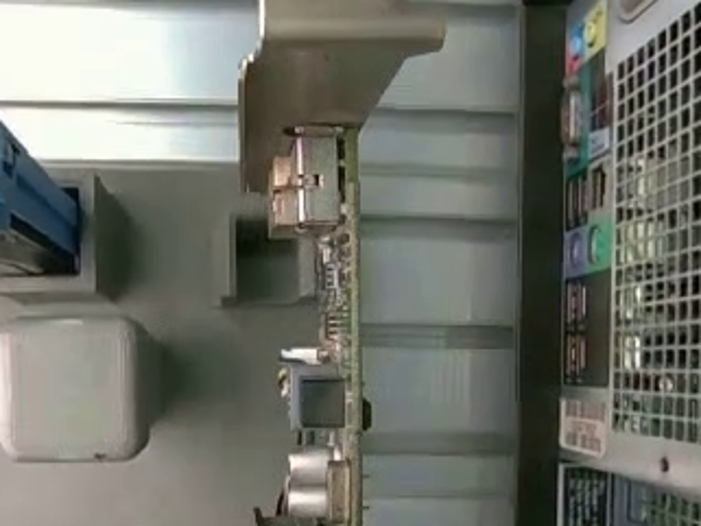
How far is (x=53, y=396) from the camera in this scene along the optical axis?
16.2cm

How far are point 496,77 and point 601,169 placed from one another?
0.215ft

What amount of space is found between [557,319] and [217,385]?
122 mm

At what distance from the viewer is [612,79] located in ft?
0.923

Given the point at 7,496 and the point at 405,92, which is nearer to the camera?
the point at 7,496

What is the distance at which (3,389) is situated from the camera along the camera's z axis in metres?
0.162

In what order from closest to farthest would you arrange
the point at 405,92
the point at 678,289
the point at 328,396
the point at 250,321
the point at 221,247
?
1. the point at 328,396
2. the point at 678,289
3. the point at 221,247
4. the point at 250,321
5. the point at 405,92

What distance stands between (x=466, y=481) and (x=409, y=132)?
13.0 cm

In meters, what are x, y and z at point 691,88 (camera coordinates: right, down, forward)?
(0.086, -0.043, 0.236)

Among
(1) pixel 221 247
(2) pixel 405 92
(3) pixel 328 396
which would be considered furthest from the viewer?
(2) pixel 405 92

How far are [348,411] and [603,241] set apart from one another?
164mm

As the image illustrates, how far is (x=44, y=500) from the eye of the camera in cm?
29.1

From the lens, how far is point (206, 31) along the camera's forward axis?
0.323 metres

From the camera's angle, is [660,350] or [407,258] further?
[407,258]

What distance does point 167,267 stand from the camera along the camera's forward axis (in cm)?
30.7

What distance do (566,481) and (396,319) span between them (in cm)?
8.3

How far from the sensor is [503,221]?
12.89 inches

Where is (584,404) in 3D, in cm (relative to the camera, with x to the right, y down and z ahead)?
(7.6, 4.7, 28.7)

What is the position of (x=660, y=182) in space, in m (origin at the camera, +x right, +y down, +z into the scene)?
(0.084, -0.021, 0.249)

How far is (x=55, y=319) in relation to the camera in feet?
0.541

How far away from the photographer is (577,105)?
0.305m

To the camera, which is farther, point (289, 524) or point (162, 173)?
point (162, 173)

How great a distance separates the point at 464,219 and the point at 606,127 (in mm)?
62
